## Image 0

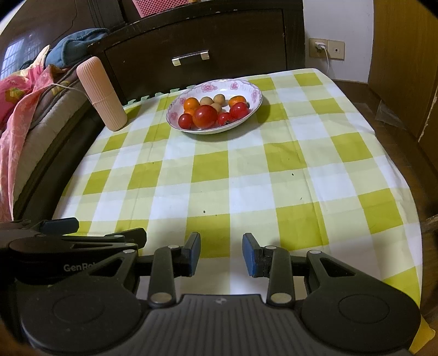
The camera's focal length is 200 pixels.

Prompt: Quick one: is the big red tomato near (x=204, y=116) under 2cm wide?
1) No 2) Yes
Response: 1

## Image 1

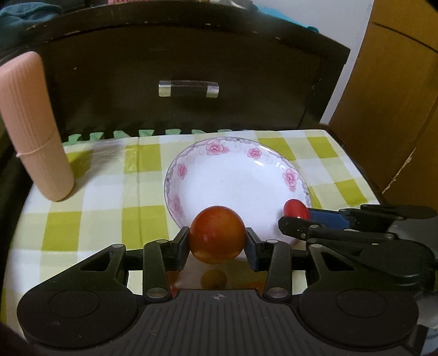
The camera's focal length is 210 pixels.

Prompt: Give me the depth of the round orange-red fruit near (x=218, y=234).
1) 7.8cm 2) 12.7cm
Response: 2

